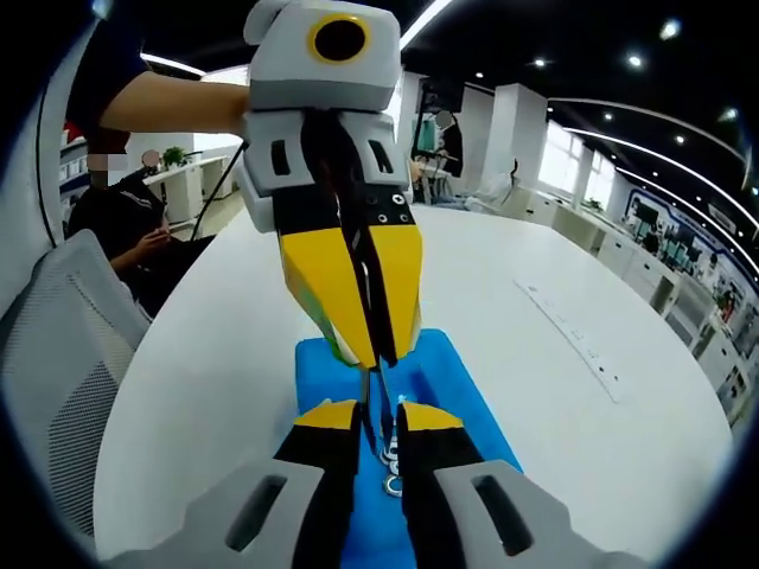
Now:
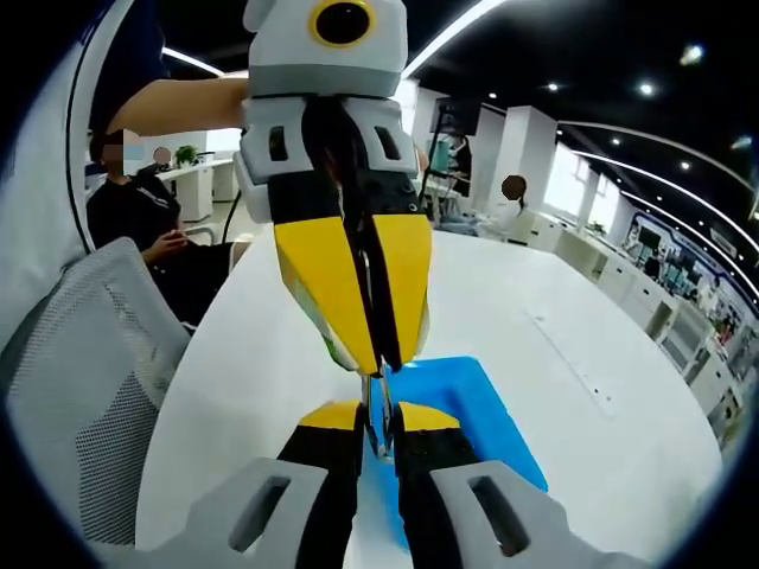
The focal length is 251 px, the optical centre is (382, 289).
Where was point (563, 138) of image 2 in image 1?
[555, 115]
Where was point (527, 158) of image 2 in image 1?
[518, 137]
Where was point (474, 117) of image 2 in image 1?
[459, 95]
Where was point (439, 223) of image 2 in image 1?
[430, 203]
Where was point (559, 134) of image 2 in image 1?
[549, 111]
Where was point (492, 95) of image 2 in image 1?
[479, 75]
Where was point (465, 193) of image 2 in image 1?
[456, 174]
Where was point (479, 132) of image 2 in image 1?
[465, 110]
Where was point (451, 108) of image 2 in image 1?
[434, 87]
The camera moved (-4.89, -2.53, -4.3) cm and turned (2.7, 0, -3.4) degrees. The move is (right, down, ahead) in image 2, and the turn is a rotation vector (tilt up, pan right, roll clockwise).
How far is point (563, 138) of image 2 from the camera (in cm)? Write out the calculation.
In image 1: (555, 115)
Lens distortion: too large to triangulate
Depth ≈ 335.7 cm
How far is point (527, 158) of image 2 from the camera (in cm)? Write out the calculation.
In image 1: (518, 137)
Lens distortion: too large to triangulate
Depth ≈ 318.2 cm
